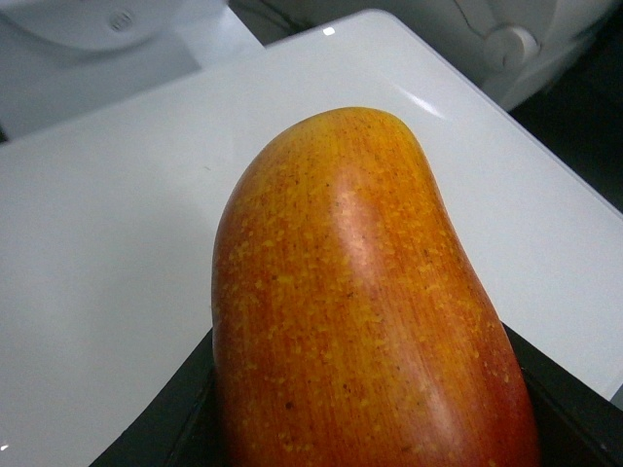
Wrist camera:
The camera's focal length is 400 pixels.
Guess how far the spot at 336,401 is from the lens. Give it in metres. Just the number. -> 0.058
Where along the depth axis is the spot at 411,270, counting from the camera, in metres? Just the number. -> 0.065
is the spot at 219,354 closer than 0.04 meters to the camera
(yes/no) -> no
